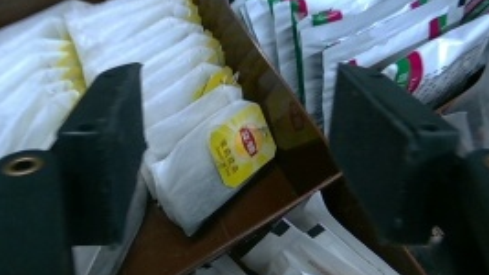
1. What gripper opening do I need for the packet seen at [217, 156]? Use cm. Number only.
3.3
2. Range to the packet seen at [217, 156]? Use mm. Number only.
166
